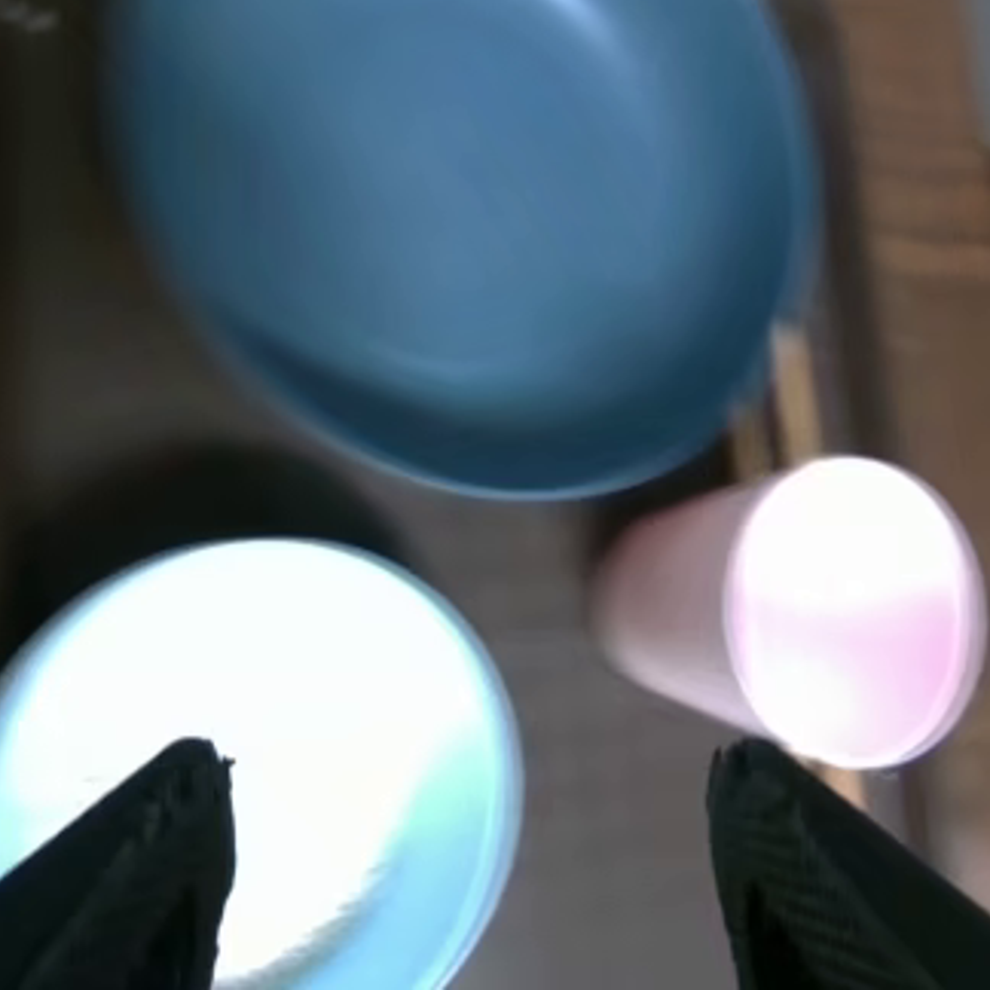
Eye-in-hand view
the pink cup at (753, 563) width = 9.8 centimeters
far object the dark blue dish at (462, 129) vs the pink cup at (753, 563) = The dark blue dish
